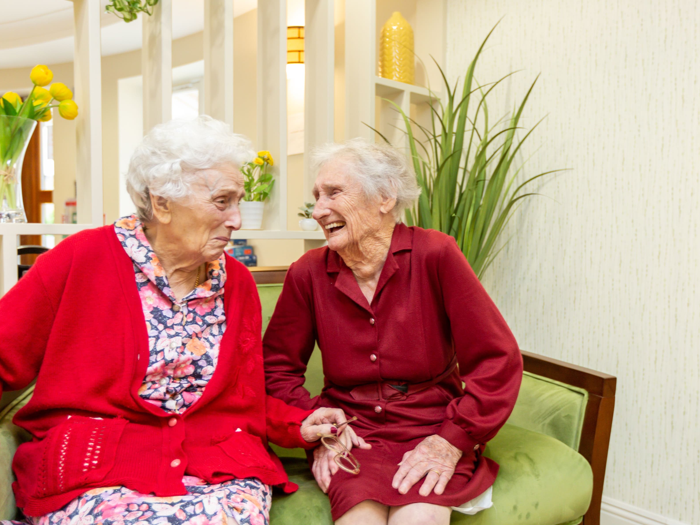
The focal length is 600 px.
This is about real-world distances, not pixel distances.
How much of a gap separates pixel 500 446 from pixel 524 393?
274mm

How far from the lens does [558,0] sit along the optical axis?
2.36m

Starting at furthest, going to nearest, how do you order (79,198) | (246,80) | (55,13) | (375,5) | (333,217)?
(55,13), (246,80), (375,5), (79,198), (333,217)

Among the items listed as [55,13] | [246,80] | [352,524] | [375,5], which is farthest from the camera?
[55,13]

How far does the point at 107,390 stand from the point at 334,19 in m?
2.08

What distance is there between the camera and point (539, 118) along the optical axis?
241cm

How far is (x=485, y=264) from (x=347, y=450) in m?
1.38

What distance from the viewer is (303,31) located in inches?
134

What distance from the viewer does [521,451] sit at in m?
1.57

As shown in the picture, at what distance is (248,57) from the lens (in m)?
4.17

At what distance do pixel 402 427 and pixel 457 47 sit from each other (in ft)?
6.48

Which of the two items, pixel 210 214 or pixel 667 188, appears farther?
pixel 667 188

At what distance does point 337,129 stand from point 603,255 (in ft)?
5.38

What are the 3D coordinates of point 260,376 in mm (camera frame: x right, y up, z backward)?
(-221, -281, -1487)

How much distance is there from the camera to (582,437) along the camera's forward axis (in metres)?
1.66

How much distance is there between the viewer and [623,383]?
84.4 inches

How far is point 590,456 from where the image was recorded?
1.62 meters

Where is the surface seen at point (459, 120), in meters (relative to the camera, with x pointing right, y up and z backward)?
(0.43, 0.55, -2.31)

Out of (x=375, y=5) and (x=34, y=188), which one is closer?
(x=375, y=5)

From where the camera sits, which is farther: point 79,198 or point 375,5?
point 375,5

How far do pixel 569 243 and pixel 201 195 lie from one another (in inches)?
59.4

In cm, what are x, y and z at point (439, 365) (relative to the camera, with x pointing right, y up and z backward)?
(23, -26, -153)

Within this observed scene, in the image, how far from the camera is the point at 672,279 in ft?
6.52
